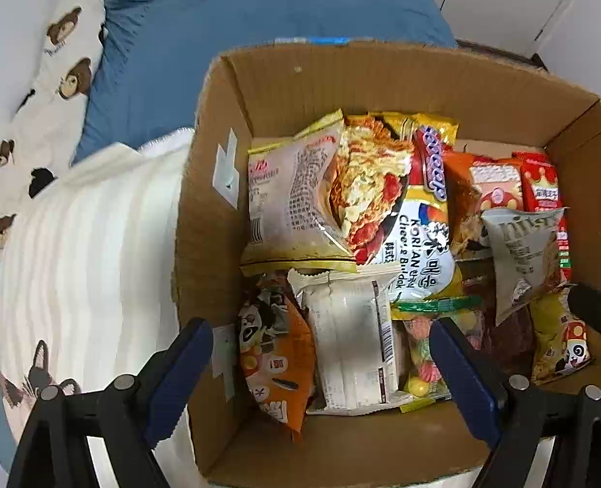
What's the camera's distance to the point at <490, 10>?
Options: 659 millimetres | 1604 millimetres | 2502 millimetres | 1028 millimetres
1028 millimetres
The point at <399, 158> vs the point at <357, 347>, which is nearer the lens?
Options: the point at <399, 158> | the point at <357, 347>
the point at <357, 347>
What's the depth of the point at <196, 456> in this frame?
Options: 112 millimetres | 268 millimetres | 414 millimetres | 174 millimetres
112 millimetres
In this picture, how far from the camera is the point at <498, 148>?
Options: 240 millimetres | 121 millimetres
240 millimetres
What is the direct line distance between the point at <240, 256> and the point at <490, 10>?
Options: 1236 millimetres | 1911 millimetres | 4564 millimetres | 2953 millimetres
1911 millimetres
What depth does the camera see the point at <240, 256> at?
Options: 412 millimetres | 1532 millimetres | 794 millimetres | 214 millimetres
214 millimetres
